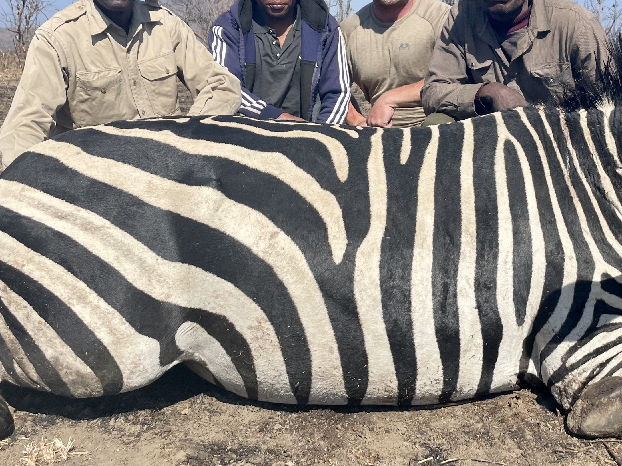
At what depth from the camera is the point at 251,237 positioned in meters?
3.17

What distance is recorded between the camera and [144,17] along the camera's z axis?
5.45 metres

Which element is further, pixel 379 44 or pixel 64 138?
pixel 379 44

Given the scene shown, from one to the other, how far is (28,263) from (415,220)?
167 cm

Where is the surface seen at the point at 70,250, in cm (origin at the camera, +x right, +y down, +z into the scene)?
(-101, 7, 325)

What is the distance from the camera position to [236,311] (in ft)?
10.5

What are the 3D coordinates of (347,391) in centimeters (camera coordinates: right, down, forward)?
(17, 71, 330)

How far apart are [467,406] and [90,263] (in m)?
1.84

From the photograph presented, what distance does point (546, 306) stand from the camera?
3059 mm

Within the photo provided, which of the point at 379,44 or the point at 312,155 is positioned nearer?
the point at 312,155

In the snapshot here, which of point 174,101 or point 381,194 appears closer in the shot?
point 381,194

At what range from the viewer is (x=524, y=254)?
10.1 feet

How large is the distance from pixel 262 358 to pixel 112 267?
2.45ft

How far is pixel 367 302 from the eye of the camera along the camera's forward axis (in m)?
3.11

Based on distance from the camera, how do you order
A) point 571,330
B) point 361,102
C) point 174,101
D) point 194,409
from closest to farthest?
point 571,330 < point 194,409 < point 174,101 < point 361,102

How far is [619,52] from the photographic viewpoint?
319cm

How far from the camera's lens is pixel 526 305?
10.1 feet

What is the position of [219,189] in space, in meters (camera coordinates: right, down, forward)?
(-0.40, -0.20, 3.25)

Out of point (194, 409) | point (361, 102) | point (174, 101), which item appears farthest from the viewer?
point (361, 102)

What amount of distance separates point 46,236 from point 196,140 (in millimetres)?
754

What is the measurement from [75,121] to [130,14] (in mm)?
889

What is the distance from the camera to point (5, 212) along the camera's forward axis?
11.0ft

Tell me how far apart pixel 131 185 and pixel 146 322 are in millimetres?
602
